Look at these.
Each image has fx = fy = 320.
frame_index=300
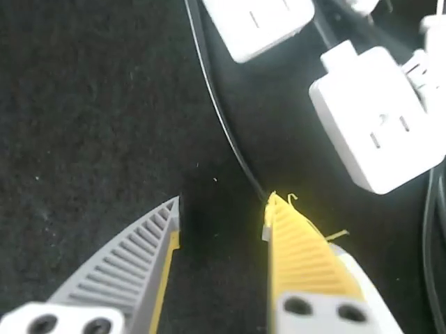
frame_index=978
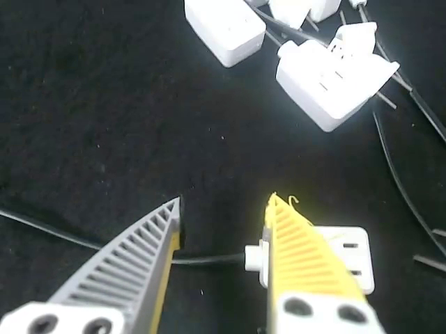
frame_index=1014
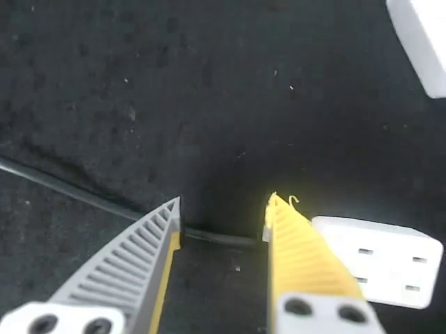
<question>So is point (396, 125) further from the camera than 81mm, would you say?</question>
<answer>Yep.</answer>
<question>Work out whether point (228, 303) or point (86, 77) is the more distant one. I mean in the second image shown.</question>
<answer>point (86, 77)</answer>
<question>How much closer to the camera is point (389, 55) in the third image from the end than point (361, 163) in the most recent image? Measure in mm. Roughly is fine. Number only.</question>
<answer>26</answer>
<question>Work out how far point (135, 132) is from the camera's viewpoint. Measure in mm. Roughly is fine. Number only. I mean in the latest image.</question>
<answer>131</answer>
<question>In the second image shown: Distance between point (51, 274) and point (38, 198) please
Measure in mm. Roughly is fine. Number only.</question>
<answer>39</answer>
